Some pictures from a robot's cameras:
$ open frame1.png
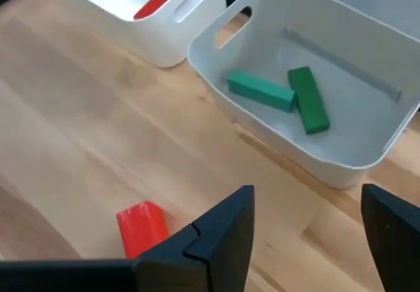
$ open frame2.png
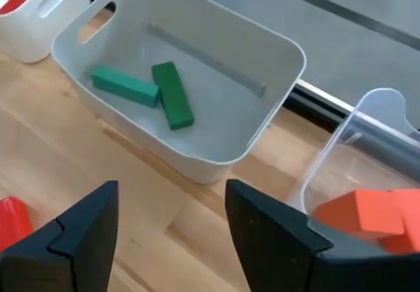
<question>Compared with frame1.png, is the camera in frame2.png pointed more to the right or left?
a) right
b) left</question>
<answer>a</answer>
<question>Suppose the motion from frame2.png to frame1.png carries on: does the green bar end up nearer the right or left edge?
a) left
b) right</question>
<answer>b</answer>
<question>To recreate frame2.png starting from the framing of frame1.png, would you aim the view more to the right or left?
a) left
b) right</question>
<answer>b</answer>
